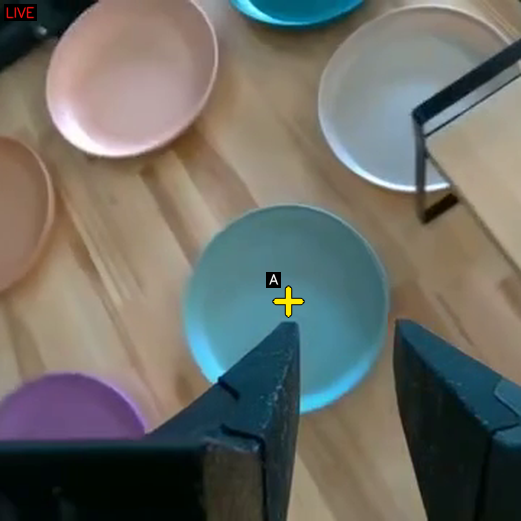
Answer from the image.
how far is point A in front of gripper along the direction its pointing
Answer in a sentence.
For the fingertips to be even with point A, the arm must advance 0.300 m.
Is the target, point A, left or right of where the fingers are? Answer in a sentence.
With respect to the fingers, point A is located on the left.
